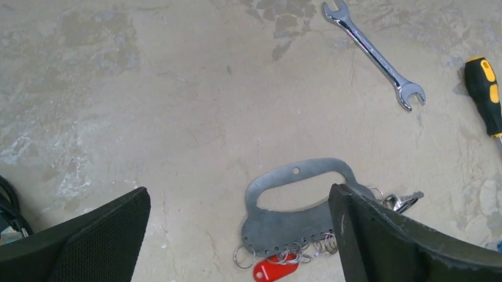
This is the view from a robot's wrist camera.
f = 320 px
Which would survive longer if the image were gradually cropped from the left: the red key at (268,272) or the wrench at (407,89)?
Answer:
the wrench
If the robot exchanged the positions of the wrench at (407,89) and the red key at (268,272), would the red key at (268,272) appear on the left or right of the wrench at (407,89)?
Answer:
right
